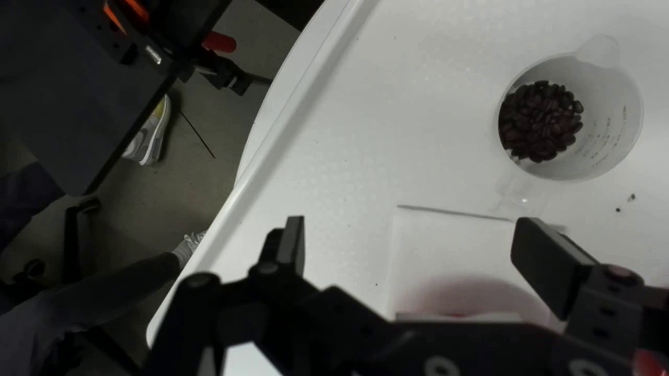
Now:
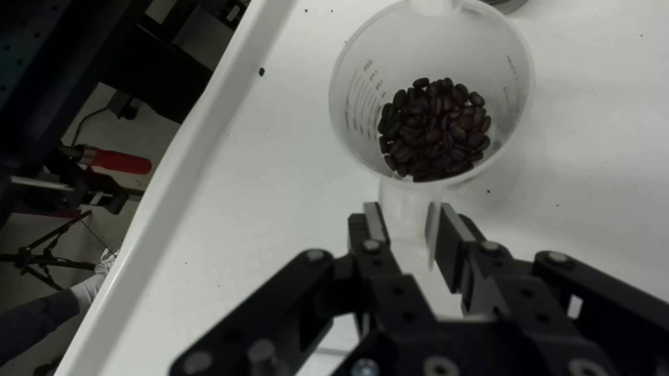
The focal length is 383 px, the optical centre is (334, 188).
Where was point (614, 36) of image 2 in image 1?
out of view
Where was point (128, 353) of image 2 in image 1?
[266, 202]
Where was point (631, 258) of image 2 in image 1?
[648, 166]
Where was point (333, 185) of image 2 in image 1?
[448, 93]
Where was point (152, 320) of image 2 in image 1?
[286, 181]
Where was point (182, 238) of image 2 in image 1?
[313, 122]
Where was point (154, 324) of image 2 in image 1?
[289, 183]
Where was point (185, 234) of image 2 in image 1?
[315, 119]
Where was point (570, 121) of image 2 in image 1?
[639, 68]
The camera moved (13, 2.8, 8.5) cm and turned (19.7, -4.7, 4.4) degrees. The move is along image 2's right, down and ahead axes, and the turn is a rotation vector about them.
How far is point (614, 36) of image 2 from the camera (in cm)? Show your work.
In image 1: out of view, so can't triangulate
Depth ≈ 21.6 cm
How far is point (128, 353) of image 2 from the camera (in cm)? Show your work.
In image 1: (266, 202)
Lens distortion: small
Without the rotation = (266, 202) rotated by (-19.7, 4.7, -4.4) degrees = (301, 345)
Parallax in x = 301 - 128 = 173 px
Pixels from centre = 301 - 334 = -33 px
Depth = (focal length * move right - pixels from centre * move ahead) / parallax = (383 * 13 - (-33) * 8.5) / 173 = (4979 - (-280.5)) / 173 = 5259.5 / 173 = 30.4 cm
